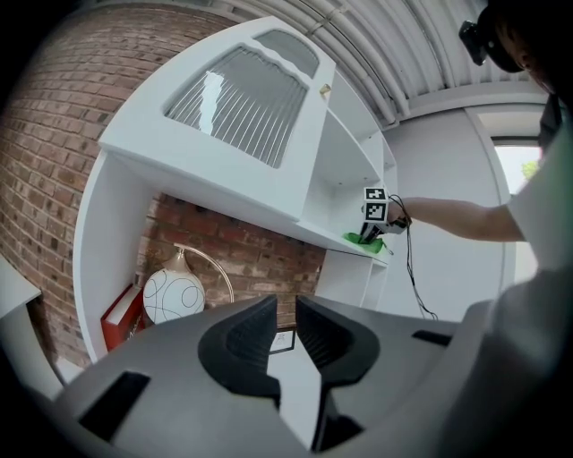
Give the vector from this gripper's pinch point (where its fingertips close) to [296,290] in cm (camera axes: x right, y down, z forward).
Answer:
(4.9, 26.2, 54.5)

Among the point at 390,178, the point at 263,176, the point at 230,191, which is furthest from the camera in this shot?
the point at 390,178

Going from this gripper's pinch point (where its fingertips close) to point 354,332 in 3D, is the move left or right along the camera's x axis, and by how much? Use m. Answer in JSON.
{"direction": "right", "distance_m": 0.025}

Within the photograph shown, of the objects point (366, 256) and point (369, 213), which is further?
point (366, 256)

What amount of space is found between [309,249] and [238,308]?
625mm

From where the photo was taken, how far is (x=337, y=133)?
345mm

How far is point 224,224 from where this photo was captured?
0.447 m

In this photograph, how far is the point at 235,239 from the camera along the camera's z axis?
0.471m

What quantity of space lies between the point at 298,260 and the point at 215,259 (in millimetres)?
378

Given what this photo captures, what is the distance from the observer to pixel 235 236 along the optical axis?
0.471 metres

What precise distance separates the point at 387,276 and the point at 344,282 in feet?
1.288

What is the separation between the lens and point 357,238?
44.5 cm

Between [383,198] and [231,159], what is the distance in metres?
0.362

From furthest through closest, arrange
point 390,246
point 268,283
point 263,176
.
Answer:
point 390,246
point 268,283
point 263,176

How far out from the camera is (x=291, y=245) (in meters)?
0.619

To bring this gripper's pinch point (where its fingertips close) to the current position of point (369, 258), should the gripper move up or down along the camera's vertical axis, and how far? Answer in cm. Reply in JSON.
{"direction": "down", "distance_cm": 5.9}

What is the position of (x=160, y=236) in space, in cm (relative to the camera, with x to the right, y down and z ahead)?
(-38.6, 2.4, 33.0)

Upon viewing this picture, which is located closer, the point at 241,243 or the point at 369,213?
the point at 369,213

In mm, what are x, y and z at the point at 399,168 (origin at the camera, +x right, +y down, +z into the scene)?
(1046, -554, 961)

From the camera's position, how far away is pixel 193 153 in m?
0.125

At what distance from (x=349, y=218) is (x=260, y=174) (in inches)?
19.99

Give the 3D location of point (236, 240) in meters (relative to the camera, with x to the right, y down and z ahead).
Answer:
(-0.178, 0.042, 0.476)

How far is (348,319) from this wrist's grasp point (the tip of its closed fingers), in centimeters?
5.5

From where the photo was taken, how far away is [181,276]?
0.707 feet

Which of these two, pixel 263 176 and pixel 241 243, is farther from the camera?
pixel 241 243

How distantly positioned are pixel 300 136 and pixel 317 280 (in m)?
0.721

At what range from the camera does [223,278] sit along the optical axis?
0.453 metres
